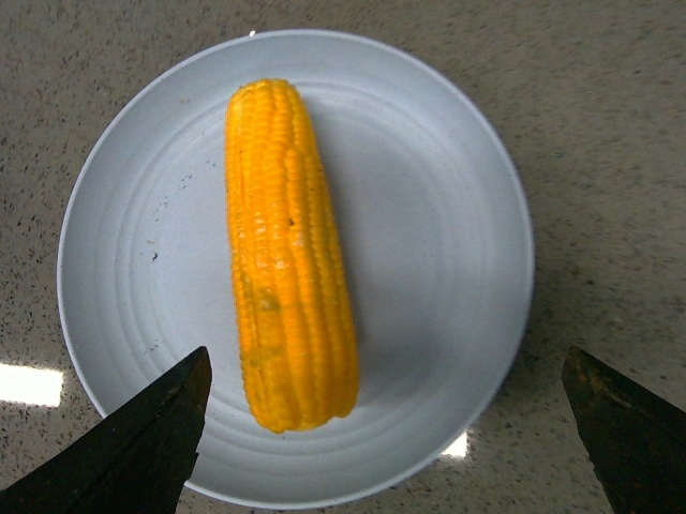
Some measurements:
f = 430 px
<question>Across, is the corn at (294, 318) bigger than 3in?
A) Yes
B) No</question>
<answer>B</answer>
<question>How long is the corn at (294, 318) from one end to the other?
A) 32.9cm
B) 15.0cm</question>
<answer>B</answer>
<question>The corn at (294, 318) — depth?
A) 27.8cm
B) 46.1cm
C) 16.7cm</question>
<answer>C</answer>
